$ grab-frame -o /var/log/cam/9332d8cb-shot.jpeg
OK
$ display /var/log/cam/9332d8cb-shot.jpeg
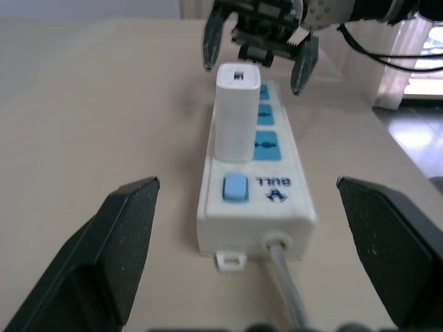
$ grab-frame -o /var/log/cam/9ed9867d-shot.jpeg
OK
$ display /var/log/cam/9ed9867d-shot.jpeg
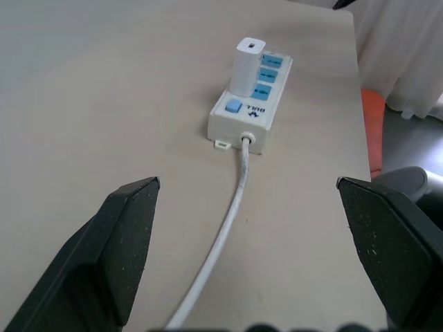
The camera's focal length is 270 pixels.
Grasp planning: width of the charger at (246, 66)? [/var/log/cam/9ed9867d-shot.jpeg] It measures about 2.2 cm.
